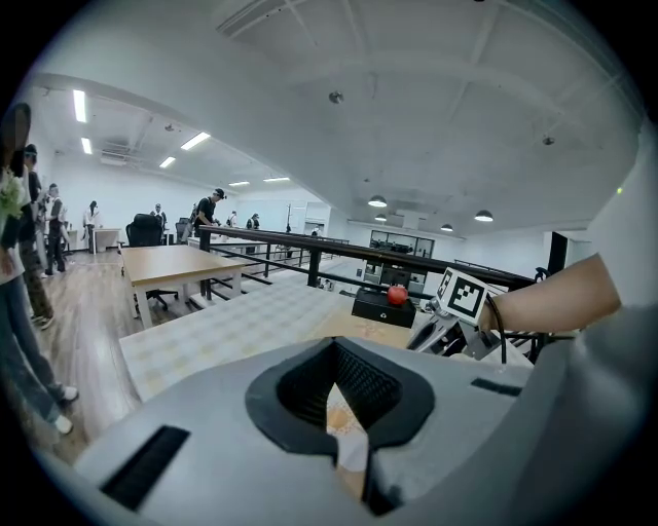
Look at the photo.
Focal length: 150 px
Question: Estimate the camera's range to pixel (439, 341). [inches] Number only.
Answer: 8.3

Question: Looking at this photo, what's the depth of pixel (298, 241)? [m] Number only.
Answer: 1.125

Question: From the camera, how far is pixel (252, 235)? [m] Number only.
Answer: 1.286

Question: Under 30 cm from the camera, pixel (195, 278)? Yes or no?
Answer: no

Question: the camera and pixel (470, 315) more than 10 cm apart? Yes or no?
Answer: yes

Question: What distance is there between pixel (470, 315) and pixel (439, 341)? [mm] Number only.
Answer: 66

